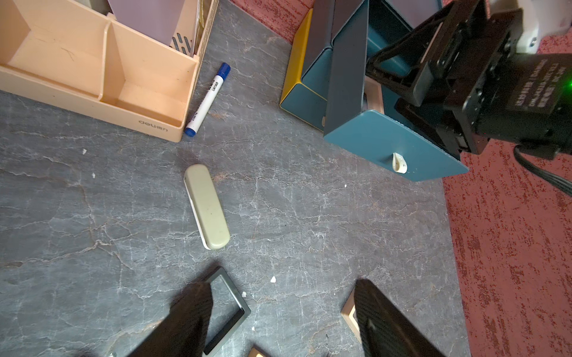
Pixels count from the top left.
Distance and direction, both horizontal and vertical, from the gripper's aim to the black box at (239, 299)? 5.9 cm left, then 16.5 cm down
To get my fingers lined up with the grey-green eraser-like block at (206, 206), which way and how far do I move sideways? 9.7 cm left
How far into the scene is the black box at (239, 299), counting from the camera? 26.3 cm
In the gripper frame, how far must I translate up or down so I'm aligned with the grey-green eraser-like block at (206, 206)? 5.6 cm down
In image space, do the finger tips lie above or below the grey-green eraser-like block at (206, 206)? below
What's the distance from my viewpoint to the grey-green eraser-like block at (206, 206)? 25.1 cm
